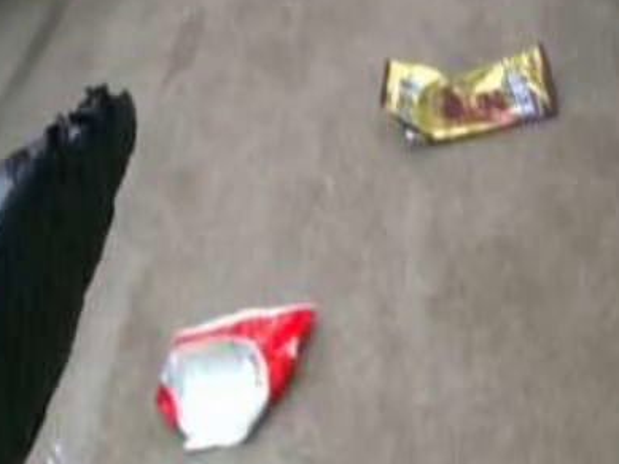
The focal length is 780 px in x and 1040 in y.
Who's farther from the camera here, the gold wrapper @ (470, 96) or the red-and-white packet @ (233, 371)? Answer: gold wrapper
Looking at this photo, what's the depth of pixel (508, 232) in inches? A rough figure will do. Answer: 31
Check whether the distance from the camera to pixel (223, 205) exceeds 20 inches. Return a boolean. Answer: True
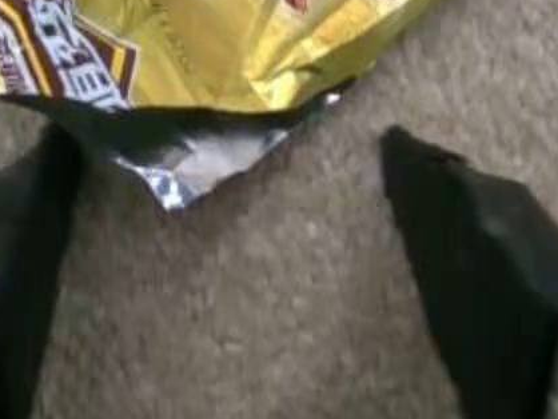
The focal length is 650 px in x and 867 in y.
Who's farther from the camera here, pixel (267, 347) or pixel (458, 48)? Answer: pixel (458, 48)
Looking at this photo, what's the depth of pixel (449, 98) in inches? A rough figure will do. Answer: 6
Check whether the distance from the camera to pixel (96, 248) exceeds 11 inches. Return a boolean. Answer: False
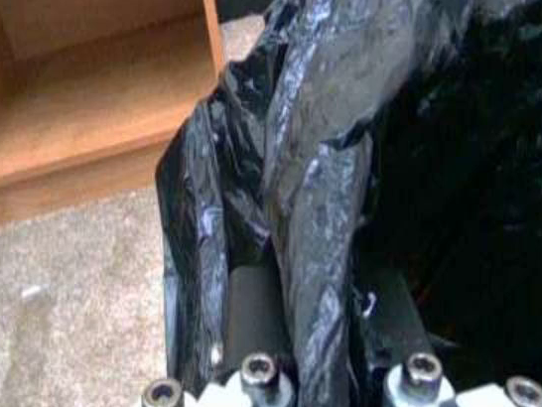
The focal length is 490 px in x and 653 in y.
Who's farther from the camera here, pixel (124, 300) or pixel (194, 224)? Answer: pixel (124, 300)
Looking at this photo, what's the depth of pixel (317, 275) in inches? A rough figure will do. Answer: 4
Check whether the distance from the camera to pixel (83, 86) exceeds 60 inches. Return a boolean. Answer: False
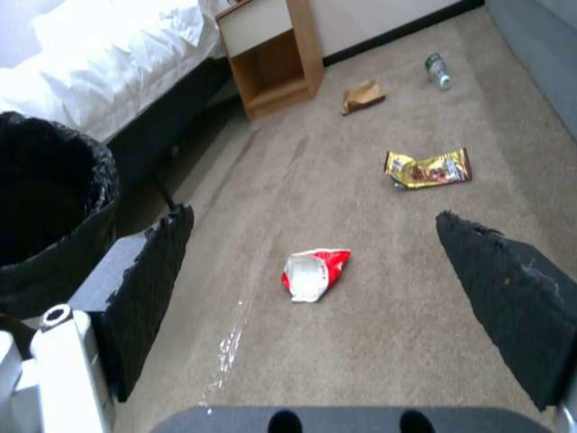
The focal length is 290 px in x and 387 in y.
Who's farther from the camera here, pixel (550, 310) or the gold wrapper @ (428, 169)? Answer: gold wrapper @ (428, 169)
Looking at this photo, what's the depth of the red-and-white packet @ (315, 274) in inches? A rough figure will do. Answer: 25
Check whether the distance from the camera to pixel (431, 29) exceeds 130 inches. Return a boolean. Answer: False
